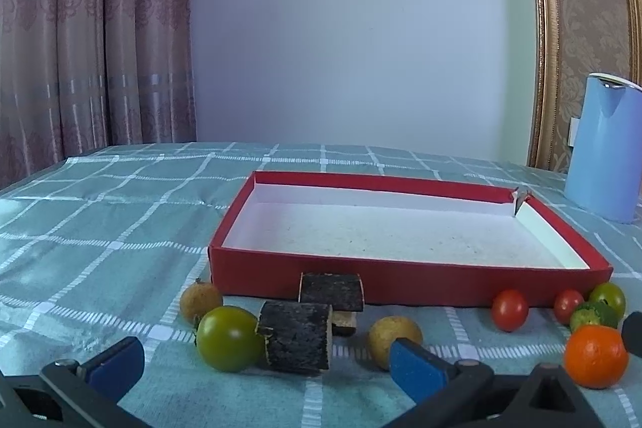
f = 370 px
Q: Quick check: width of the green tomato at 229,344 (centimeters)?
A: 2.9 cm
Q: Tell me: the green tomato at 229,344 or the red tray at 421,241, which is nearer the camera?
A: the green tomato
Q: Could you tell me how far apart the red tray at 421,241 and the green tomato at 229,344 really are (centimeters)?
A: 21.4 cm
